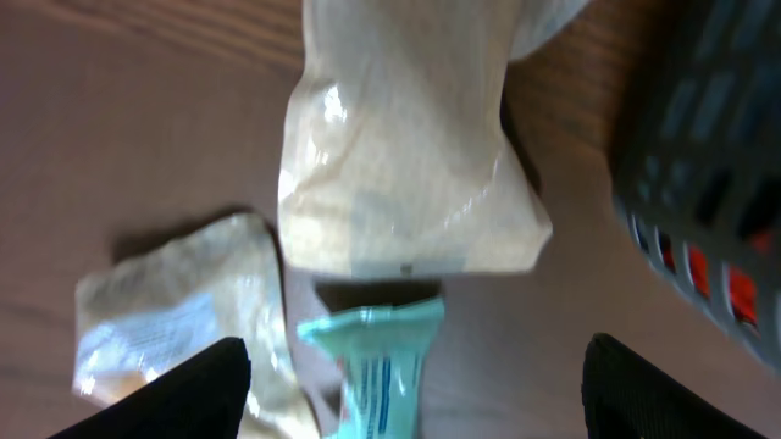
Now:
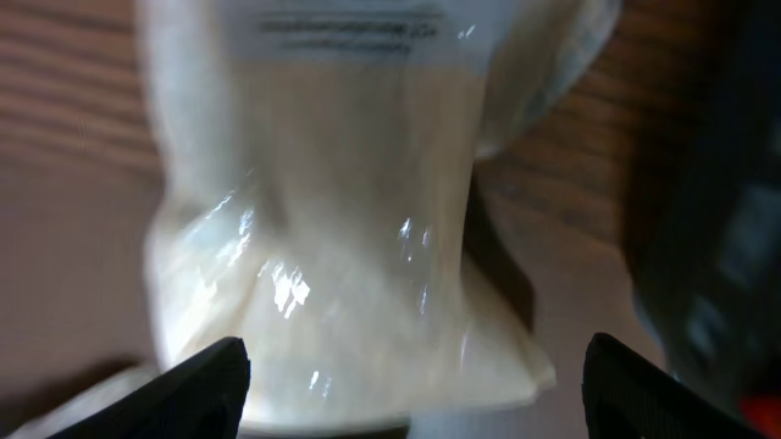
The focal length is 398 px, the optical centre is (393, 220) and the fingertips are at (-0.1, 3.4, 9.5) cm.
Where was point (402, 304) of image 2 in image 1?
[457, 144]
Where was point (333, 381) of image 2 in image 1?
[401, 214]
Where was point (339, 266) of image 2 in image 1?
[419, 119]
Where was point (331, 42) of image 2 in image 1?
out of view
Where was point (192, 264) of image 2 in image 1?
[315, 121]
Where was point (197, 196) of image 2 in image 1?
[325, 75]
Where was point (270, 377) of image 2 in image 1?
[357, 209]
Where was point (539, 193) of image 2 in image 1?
[548, 106]
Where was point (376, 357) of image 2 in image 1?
[435, 193]
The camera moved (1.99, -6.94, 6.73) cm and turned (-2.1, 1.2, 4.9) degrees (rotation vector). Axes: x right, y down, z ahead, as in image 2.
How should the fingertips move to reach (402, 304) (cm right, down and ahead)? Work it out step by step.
Match in image 1: (457, 144)
Lens distortion: small
Corrected for the turn = (457, 144) rotated by (2.1, -1.2, -4.9) degrees = (442, 124)
Disparity in y = 124 - 304 = -180 px
Pixels from centre = 124 - 220 = -96 px
Depth = (focal length * move down - pixels from centre * move ahead) / disparity = (398 * (-6.94) - (-96) * 6.73) / (-180) = (-2762.12 - (-646.08)) / (-180) = -2116.04 / (-180) = 11.8 cm
Right of the camera = (x - centre x) * depth / focal length = (402 - 393) * 11.8 / 398 = 0.3 cm
Down from the camera = (y - centre y) * depth / focal length = (304 - 220) * 11.8 / 398 = 2.5 cm
Offset = (right, down, depth) - fingertips = (0.3, 2.5, 11.8) - (-0.1, 3.4, 9.5) = (0.4, -0.9, 2.3) cm
Between the fingers? no
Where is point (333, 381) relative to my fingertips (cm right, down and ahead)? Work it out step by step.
Match in image 1: (401, 214)
Lens distortion: small
Corrected for the turn = (401, 214) rotated by (2.1, -1.2, -4.9) degrees = (392, 199)
Disparity in y = 199 - 381 = -182 px
Pixels from centre = 199 - 220 = -21 px
Depth = (focal length * move down - pixels from centre * move ahead) / disparity = (398 * (-6.94) - (-21) * 6.73) / (-182) = (-2762.12 - (-141.33)) / (-182) = -2620.79 / (-182) = 14.4 cm
Right of the camera = (x - centre x) * depth / focal length = (333 - 393) * 14.4 / 398 = -2.2 cm
Down from the camera = (y - centre y) * depth / focal length = (381 - 220) * 14.4 / 398 = 5.8 cm
Offset = (right, down, depth) - fingertips = (-2.2, 5.8, 14.4) - (-0.1, 3.4, 9.5) = (-2.1, 2.4, 4.9) cm
Between the fingers? no
